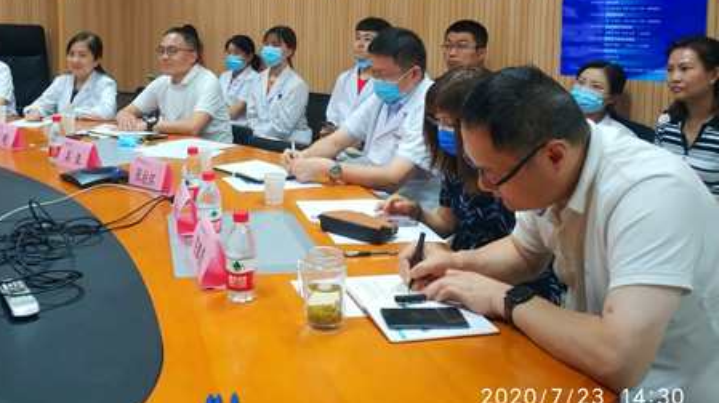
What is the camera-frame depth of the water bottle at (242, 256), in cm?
186.6
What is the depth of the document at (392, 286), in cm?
180.0
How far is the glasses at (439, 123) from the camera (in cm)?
233.0
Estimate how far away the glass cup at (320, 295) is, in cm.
168.5
